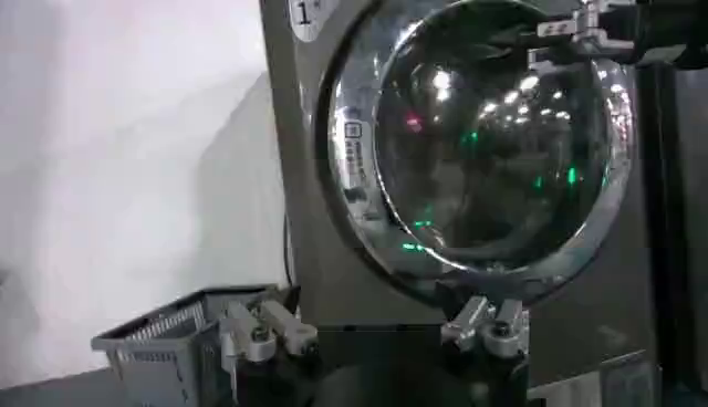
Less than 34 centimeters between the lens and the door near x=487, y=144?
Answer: no
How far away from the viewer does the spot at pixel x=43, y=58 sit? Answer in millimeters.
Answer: 1171 millimeters
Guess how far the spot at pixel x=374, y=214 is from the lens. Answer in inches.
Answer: 22.7 inches
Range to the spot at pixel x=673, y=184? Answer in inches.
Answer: 27.8 inches
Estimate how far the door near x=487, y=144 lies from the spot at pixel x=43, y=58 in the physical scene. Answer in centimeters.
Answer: 139.7 centimeters
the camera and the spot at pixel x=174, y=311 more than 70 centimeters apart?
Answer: yes
